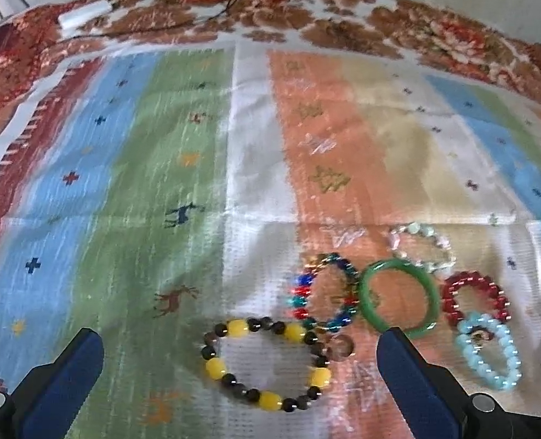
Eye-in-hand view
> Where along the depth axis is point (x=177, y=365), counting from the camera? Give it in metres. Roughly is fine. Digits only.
0.20
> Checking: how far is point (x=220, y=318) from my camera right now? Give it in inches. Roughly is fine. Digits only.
9
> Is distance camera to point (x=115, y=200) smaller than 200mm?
No
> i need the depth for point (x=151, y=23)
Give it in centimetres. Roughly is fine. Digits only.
62
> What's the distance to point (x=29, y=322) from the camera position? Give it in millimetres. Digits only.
202
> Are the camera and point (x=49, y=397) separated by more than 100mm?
No
